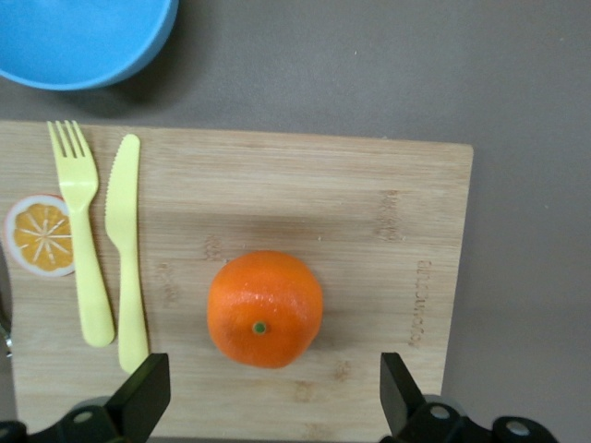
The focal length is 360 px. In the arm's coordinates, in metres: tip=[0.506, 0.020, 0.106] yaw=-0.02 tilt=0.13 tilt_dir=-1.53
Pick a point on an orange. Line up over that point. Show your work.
Orange: pixel (264, 309)
Going straight down, the gripper lands at: (279, 319)
Offset right in the image: about -0.009 m
Offset up in the image: about 0.006 m
Image right, in the arm's axes = (cos(yaw), sin(yaw)) = (cos(-0.02), sin(-0.02)) = (1.000, -0.020)
Image up, in the arm's axes = (-sin(yaw), cos(yaw)) = (0.020, 1.000)
Move = offset right * image right + offset up * image up = -0.009 * (1.000, -0.020) + 0.006 * (0.020, 1.000) = (-0.009, 0.006) m
New position = tip + move = (0.506, 0.020) + (-0.009, 0.006) = (0.497, 0.026) m
Distance to move = sqrt((-0.009)^2 + 0.006^2) = 0.011 m
Lined up before moving (within 0.02 m)? 0.011 < 0.02, so yes
